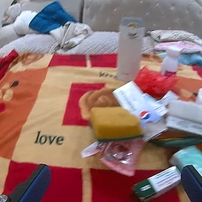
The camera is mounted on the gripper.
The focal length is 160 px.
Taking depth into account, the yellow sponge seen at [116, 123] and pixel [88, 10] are 1630 mm apart.
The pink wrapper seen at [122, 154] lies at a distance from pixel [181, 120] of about 119 mm.
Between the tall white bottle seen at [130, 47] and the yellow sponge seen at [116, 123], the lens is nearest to the yellow sponge.
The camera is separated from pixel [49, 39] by 1262 mm.
